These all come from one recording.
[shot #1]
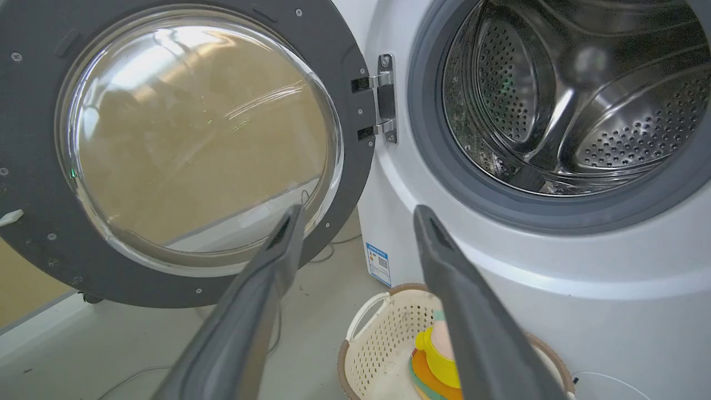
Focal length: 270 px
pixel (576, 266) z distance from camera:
34.0 centimeters
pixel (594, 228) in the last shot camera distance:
31.0 centimeters
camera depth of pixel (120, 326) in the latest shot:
69.5 centimeters
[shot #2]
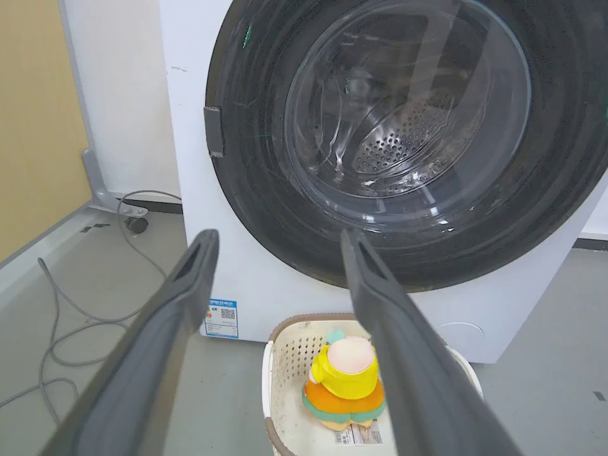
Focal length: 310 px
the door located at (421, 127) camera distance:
44.7 centimeters
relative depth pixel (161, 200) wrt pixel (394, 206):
57.9 centimeters
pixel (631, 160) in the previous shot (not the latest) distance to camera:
52.7 centimeters
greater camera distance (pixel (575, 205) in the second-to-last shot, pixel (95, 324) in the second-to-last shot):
Pixel (95, 324) in the second-to-last shot
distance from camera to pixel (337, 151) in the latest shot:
46.4 centimeters
